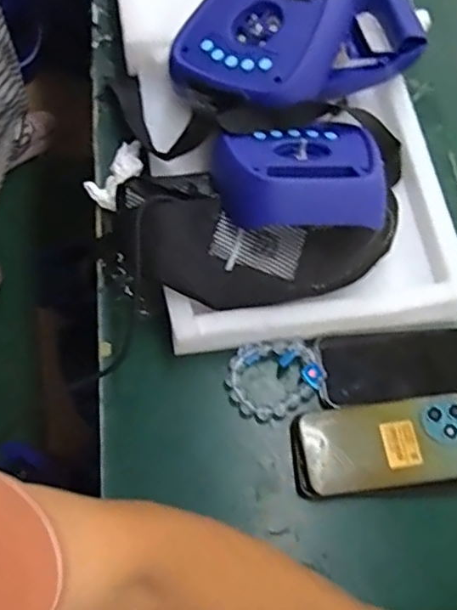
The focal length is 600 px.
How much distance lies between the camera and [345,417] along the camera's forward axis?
1.785ft

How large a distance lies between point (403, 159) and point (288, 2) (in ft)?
0.64

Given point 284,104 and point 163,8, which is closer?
point 284,104

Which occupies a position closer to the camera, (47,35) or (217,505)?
(217,505)

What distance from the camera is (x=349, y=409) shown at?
1.806 ft

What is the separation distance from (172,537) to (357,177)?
1.125 ft

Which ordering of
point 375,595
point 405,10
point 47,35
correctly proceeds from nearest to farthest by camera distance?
point 375,595
point 405,10
point 47,35

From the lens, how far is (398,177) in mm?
668

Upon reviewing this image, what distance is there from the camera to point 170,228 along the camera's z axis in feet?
1.84

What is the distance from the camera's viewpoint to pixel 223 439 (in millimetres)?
551

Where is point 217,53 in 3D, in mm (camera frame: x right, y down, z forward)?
(-13, -250, 649)

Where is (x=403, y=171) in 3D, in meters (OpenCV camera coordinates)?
(0.184, -0.137, 0.669)

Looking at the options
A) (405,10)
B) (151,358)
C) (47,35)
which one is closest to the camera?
(151,358)

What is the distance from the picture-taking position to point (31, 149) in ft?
5.17

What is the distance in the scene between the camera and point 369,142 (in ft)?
2.04

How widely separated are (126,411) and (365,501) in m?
0.23

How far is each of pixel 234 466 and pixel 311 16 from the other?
0.44m

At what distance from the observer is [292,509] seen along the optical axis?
0.52 m

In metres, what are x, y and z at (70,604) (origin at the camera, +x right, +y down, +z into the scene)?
(-0.084, 0.159, 0.300)

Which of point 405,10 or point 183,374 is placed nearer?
point 183,374

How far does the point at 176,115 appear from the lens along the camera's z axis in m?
0.69

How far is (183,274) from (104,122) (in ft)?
0.81
